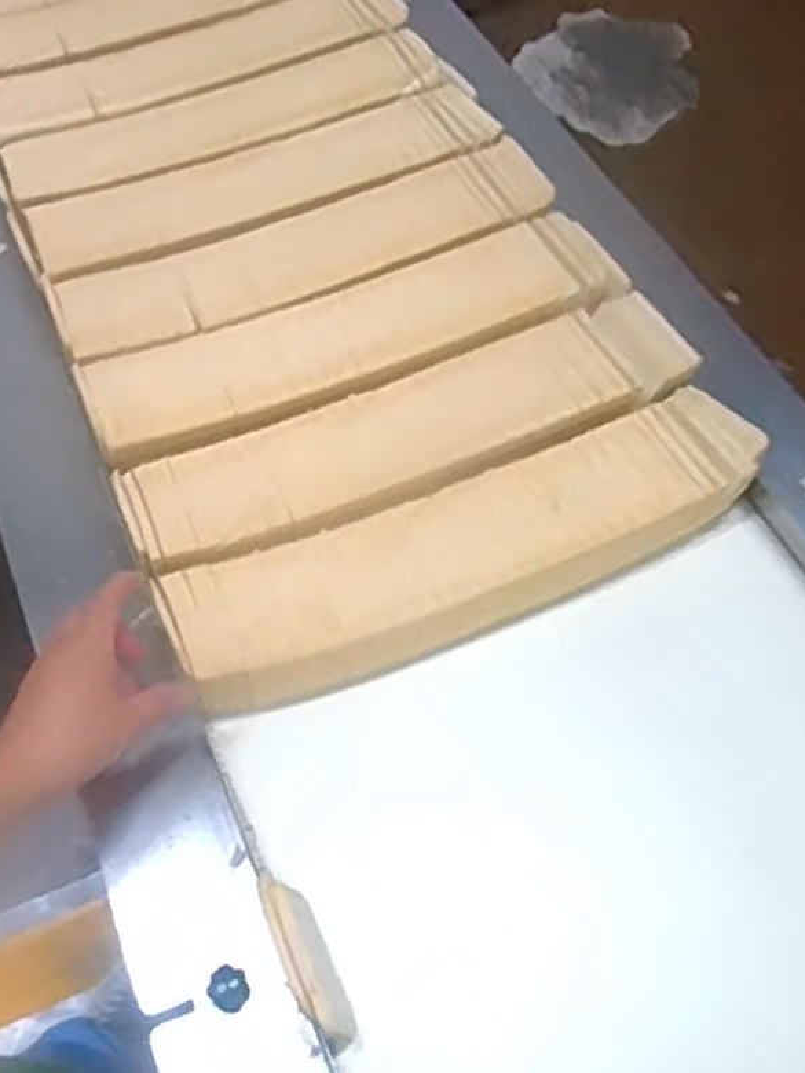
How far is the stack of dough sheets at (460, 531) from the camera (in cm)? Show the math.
Endpoints: (181, 655), (765, 446)
Physical span ≈ 38.3 cm
Span in pixels = √((765 - 181)² + (655 - 446)²) = 620 px
Focal length ≈ 1030 px
Depth = focal length · physical span / span in pixels = 1030 · 38.3 / 620 = 63.6 cm
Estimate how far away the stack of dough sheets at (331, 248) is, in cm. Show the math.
Endpoints: (60, 332), (544, 174)
Physical span ≈ 37.9 cm
Span in pixels = √((544 - 60)² + (332 - 174)²) = 509 px
Depth = focal length · physical span / span in pixels = 1030 · 37.9 / 509 = 76.7 cm
